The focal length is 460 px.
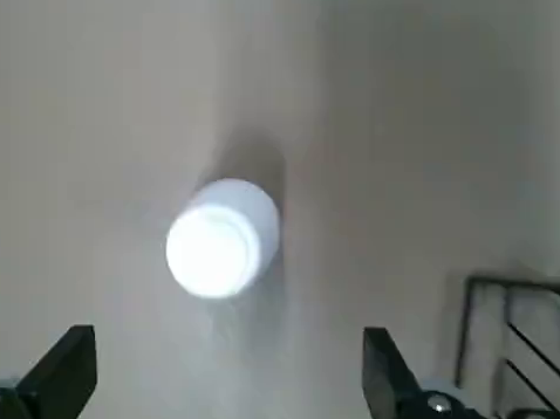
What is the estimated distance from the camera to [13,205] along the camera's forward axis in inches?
13.69

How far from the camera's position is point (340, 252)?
0.35 meters

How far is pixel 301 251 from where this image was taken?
346mm

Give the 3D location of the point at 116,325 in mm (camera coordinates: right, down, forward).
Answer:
(-130, 92, 358)

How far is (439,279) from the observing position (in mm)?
346

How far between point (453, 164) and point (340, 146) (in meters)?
0.08

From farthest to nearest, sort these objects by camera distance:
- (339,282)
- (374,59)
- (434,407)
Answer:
(339,282), (374,59), (434,407)

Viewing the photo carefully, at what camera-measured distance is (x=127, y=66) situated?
332 millimetres

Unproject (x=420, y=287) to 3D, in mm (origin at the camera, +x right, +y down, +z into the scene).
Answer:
(104, 58, 347)

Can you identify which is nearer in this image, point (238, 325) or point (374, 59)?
point (374, 59)

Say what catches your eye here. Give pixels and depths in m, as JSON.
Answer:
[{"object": "white cup", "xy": [222, 235], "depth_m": 0.257}]

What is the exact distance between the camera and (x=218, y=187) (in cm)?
31.0

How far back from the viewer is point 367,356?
0.14 meters

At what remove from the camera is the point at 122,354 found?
360mm

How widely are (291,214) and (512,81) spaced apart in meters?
0.18

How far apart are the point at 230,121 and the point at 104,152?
0.10 metres

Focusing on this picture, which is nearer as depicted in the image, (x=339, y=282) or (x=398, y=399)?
(x=398, y=399)

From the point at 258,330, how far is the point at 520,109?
252 mm
